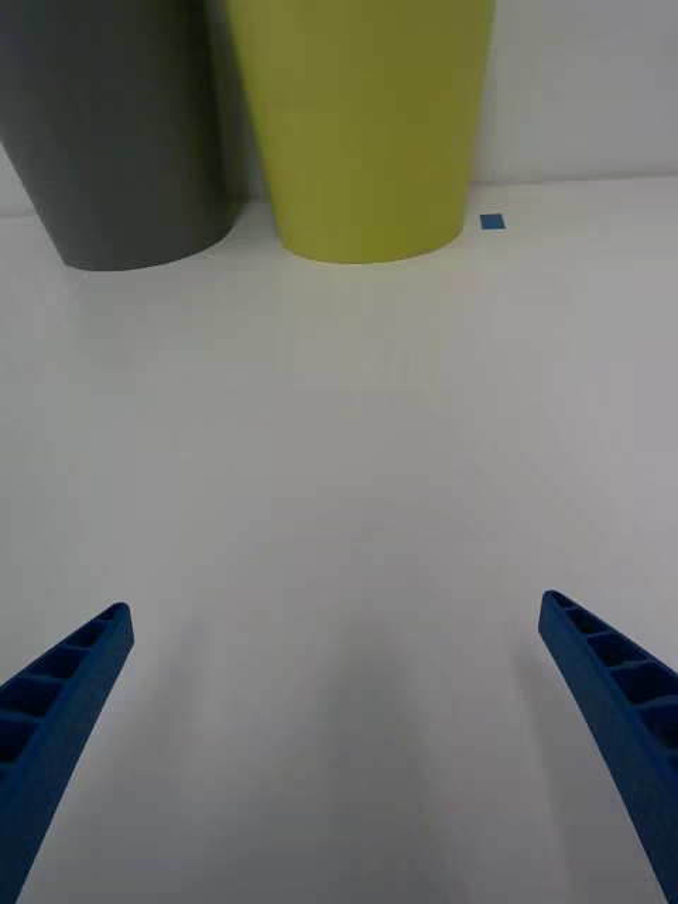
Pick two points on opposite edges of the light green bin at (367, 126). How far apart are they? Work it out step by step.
Real size ≈ 16.1 cm
Opposite edges: (254, 132), (476, 132)
Apparent size = 476 - 254 = 222 px
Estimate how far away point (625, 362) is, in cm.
29.6
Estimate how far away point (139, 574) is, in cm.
21.3
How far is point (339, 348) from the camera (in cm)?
33.1
